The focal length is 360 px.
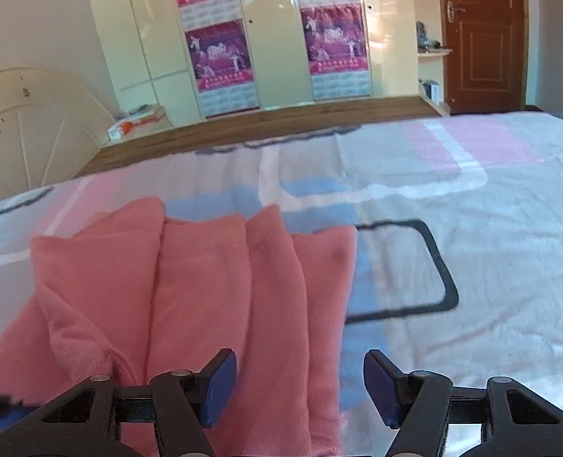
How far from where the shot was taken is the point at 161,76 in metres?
2.27

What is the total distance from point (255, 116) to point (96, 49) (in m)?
1.30

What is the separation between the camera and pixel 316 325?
0.22 m

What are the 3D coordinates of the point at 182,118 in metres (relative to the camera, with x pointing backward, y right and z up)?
(-2.435, -0.701, 0.788)

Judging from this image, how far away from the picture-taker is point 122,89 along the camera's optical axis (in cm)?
230.3

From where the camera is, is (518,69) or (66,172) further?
(518,69)

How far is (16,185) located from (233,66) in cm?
152.4

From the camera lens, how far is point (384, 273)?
0.26 meters

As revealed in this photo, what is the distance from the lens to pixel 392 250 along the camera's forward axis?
0.28 m

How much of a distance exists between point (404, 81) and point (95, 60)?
2090 millimetres

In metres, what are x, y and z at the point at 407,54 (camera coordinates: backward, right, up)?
(-2.146, 0.819, 1.197)

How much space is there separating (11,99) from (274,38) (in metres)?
1.59

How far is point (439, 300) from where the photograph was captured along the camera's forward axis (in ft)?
0.74

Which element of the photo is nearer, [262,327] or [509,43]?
[262,327]

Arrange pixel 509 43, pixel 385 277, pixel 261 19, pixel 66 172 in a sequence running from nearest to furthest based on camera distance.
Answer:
pixel 385 277, pixel 66 172, pixel 261 19, pixel 509 43

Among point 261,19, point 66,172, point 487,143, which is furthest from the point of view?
point 261,19

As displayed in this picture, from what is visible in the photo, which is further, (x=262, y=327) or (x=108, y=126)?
(x=108, y=126)

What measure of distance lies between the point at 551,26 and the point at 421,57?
127.6 cm

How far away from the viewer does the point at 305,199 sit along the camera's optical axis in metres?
0.36

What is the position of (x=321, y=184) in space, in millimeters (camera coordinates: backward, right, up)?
(-380, 42, 46)

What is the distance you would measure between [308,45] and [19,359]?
236.3 cm

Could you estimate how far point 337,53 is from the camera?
7.111ft

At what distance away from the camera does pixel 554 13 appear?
190.3 centimetres
